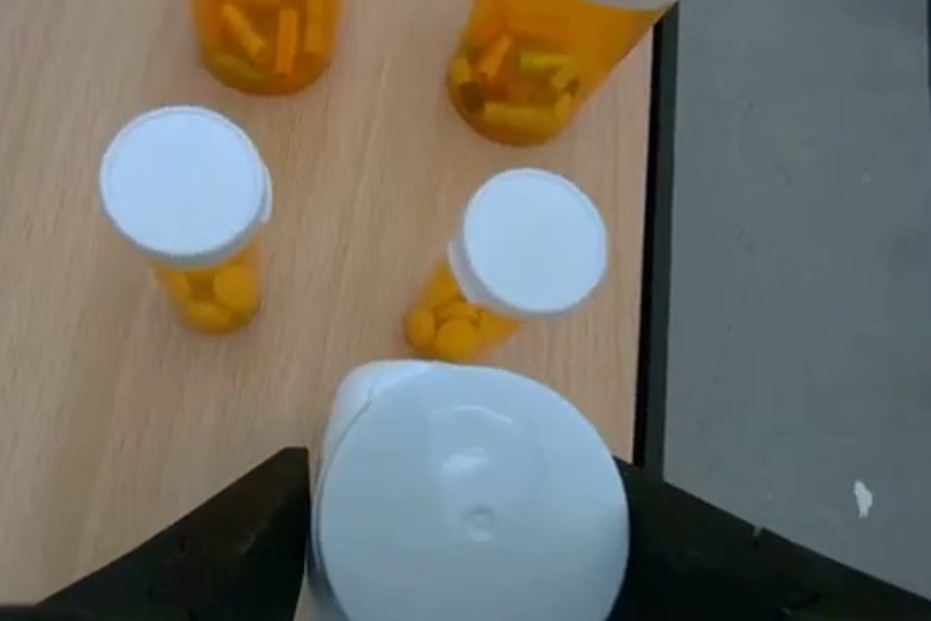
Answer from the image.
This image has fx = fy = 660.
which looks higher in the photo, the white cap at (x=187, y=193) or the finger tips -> In the photo, the white cap at (x=187, y=193) appears higher than the finger tips.
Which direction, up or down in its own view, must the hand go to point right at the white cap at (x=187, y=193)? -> Looks like up.
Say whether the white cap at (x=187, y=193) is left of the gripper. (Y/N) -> Y
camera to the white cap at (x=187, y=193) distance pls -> Approximately 0.11 m.
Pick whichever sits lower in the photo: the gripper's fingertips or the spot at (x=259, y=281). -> In the photo, the gripper's fingertips appear lower than the spot at (x=259, y=281).
